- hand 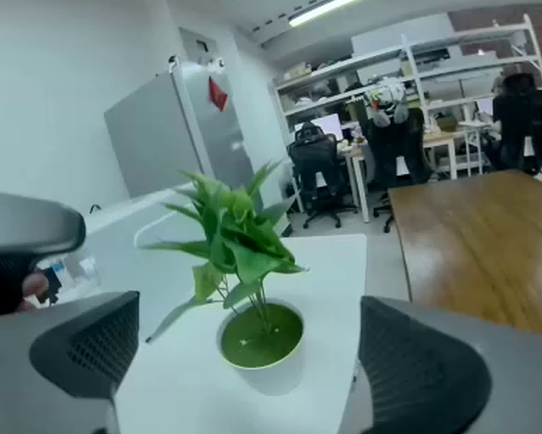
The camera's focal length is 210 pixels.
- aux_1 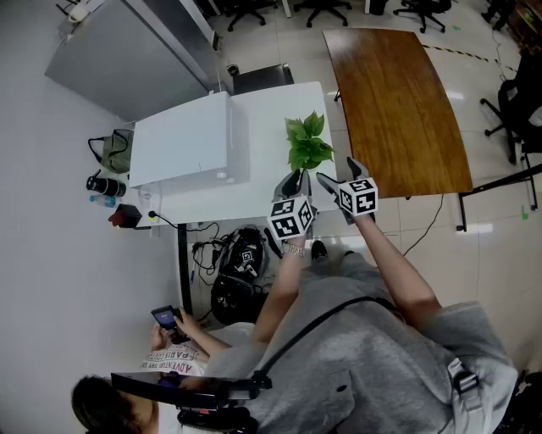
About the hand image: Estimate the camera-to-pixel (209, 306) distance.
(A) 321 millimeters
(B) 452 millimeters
(B) 452 millimeters
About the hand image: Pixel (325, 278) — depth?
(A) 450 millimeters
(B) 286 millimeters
(A) 450 millimeters
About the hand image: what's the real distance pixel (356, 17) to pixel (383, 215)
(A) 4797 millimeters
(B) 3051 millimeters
(B) 3051 millimeters
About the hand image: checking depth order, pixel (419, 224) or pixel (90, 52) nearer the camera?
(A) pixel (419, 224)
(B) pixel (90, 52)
(A) pixel (419, 224)
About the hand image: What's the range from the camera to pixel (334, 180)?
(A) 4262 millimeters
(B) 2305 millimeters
(B) 2305 millimeters
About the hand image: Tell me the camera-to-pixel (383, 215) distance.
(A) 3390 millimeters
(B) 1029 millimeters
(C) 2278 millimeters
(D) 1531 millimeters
(C) 2278 millimeters
